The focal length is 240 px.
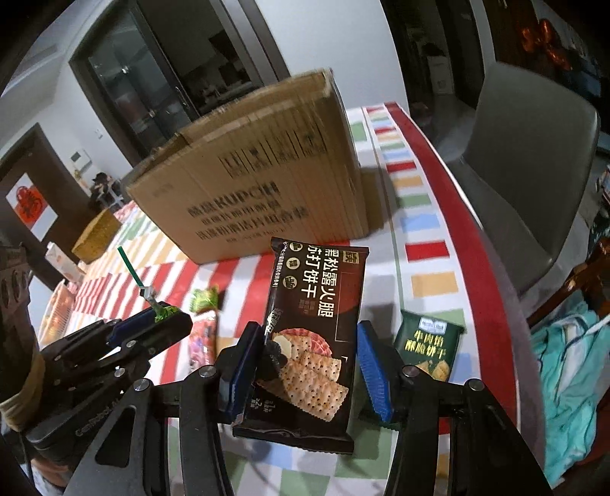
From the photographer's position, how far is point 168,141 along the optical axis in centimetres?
146.2

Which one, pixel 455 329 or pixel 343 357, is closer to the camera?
pixel 343 357

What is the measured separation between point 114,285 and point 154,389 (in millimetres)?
497

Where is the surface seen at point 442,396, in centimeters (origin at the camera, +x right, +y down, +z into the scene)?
(4.7, 4.7, 6.4)

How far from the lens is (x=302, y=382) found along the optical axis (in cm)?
10.2

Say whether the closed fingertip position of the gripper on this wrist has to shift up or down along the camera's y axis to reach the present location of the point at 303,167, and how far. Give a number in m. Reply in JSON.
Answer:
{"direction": "up", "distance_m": 0.108}

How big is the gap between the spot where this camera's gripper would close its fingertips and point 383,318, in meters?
0.08

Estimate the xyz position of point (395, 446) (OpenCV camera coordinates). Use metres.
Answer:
(0.059, 0.125, 0.115)

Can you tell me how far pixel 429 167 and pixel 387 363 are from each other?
0.28m

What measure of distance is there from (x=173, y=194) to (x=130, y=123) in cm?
204.3

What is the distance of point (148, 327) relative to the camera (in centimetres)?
11.7

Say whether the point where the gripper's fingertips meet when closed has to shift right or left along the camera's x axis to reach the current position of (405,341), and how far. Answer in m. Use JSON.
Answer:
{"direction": "right", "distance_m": 0.067}

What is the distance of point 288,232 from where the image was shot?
23.2 centimetres

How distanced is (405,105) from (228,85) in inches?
122.96

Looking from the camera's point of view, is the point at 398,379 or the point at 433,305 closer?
the point at 398,379

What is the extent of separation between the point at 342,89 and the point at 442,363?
4.412 feet

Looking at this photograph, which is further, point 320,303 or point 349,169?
point 349,169

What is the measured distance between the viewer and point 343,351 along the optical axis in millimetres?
110

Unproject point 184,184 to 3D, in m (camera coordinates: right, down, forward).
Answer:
(-0.112, -0.071, 0.184)

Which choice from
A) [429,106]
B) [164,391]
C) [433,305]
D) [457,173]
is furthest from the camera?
[429,106]

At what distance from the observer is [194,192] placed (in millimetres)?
192

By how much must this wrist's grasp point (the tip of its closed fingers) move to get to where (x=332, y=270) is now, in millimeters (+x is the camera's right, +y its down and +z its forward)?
(12, -32, 0)

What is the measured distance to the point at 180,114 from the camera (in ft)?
4.18

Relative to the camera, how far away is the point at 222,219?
0.22 meters

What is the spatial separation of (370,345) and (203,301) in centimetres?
20.6

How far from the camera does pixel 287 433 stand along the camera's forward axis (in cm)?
8.9

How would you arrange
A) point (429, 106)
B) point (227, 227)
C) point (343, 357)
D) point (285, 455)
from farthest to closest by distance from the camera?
point (429, 106)
point (227, 227)
point (285, 455)
point (343, 357)
